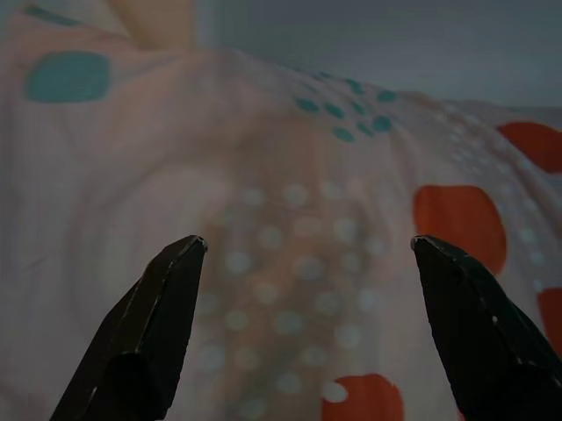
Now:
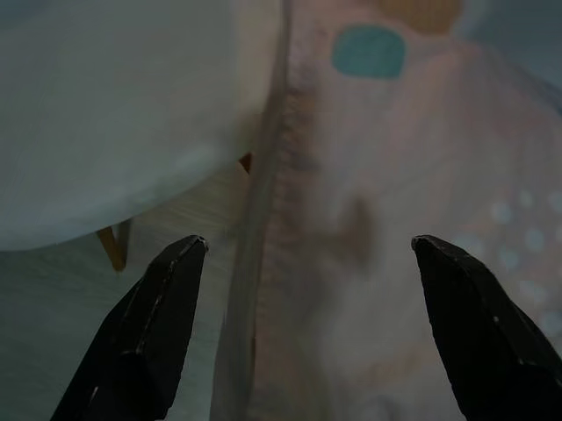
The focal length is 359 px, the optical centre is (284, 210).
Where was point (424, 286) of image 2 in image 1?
on the gripper
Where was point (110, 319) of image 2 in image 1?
on the gripper
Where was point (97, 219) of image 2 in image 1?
out of view
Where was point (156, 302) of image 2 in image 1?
on the gripper
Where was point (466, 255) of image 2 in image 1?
on the gripper
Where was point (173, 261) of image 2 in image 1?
on the gripper
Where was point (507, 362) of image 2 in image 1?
on the gripper
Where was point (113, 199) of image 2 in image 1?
out of view
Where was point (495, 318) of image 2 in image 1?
on the gripper
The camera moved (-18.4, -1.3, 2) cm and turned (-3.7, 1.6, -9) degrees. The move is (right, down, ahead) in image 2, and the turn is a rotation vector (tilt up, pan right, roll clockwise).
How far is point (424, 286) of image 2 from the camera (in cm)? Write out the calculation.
In image 1: it moves with the camera, so can't triangulate
Depth ≈ 10.6 cm
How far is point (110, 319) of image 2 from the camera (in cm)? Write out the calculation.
In image 1: it moves with the camera, so can't triangulate
Depth ≈ 7.4 cm
